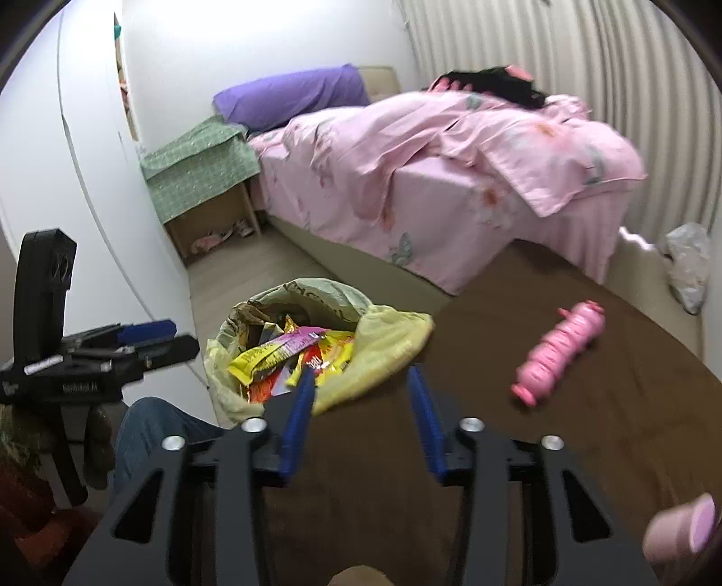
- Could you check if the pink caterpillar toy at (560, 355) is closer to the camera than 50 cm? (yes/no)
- yes
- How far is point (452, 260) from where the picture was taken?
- around 55.2 cm
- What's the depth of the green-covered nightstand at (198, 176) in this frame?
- around 133.3 cm
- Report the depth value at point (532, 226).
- around 36.0 cm
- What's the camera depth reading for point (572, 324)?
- around 22.2 cm
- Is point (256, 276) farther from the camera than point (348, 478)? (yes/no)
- yes
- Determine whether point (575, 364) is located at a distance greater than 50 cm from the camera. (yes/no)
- no
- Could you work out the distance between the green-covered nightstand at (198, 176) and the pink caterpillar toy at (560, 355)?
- around 180.4 cm
